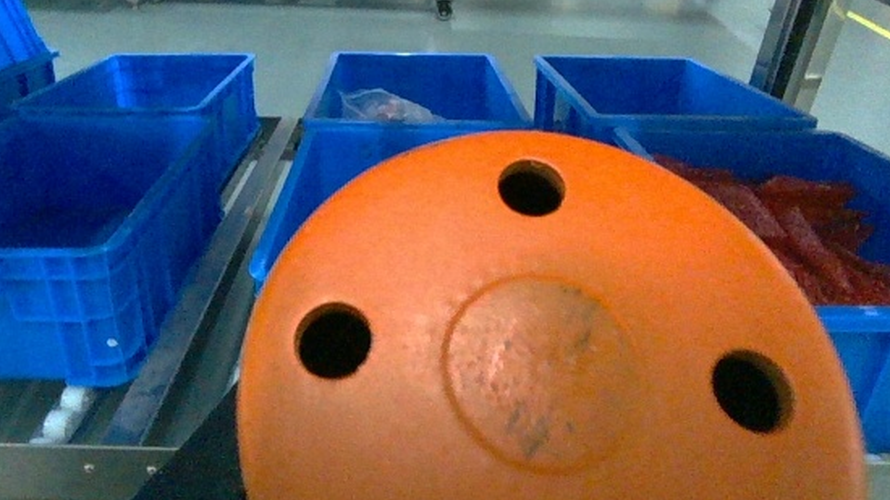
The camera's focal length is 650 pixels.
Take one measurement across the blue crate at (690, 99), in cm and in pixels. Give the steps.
Physical size ≈ 43.2 cm
Opposite edges: (536, 99), (775, 99)
Size in pixels = 775 − 536 = 239 px
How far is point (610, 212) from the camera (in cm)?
8.2
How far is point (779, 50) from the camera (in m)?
1.216
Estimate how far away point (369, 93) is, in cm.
119.8
